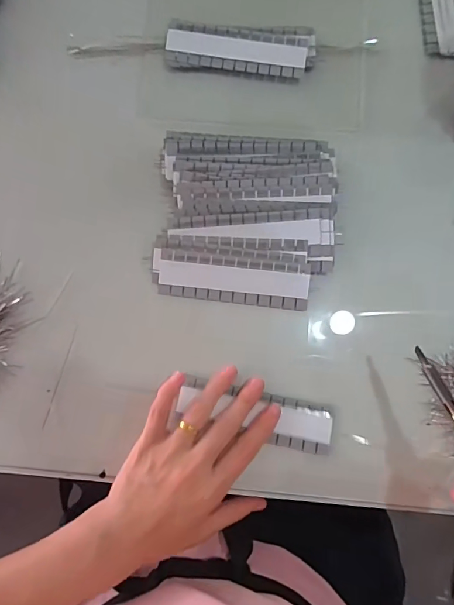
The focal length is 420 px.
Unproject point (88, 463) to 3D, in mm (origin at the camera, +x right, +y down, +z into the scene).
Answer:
(-113, 131, 339)

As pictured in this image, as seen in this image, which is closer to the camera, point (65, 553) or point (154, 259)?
point (65, 553)

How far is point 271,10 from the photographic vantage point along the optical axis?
16.43 inches

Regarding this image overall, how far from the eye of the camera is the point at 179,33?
0.38 metres

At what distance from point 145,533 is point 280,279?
0.22 meters

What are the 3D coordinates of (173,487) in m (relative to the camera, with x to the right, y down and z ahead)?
(-0.038, 0.132, 0.296)

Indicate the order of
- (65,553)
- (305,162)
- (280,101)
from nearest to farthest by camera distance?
1. (65,553)
2. (305,162)
3. (280,101)

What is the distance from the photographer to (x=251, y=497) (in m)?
0.35

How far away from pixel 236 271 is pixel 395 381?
0.16 metres

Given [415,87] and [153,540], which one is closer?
[153,540]

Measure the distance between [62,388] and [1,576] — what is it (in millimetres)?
130

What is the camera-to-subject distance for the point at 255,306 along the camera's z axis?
35.4 cm

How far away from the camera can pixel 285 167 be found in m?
0.34

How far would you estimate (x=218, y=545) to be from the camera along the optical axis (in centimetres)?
36.9

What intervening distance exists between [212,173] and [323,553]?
35.4 centimetres

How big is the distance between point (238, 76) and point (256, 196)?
12.1 cm

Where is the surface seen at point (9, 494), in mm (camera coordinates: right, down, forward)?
(-566, 500, 1085)

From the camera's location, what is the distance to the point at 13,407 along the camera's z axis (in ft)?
1.11

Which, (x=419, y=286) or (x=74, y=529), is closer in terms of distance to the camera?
(x=74, y=529)

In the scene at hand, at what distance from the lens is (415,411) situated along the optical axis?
34.3cm

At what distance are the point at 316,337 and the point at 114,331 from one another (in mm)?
172

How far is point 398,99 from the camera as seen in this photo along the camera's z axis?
1.257 feet

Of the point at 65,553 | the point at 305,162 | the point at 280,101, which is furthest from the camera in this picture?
the point at 280,101
